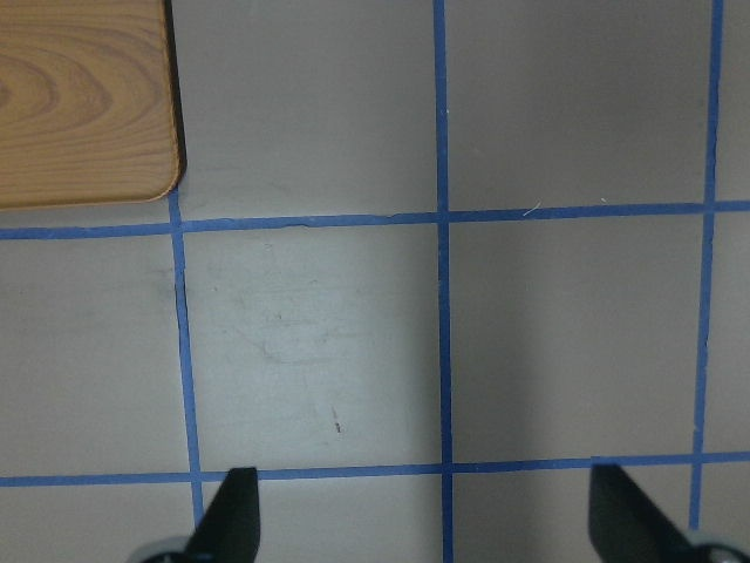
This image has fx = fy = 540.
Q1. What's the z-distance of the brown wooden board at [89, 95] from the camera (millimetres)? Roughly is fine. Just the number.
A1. 471

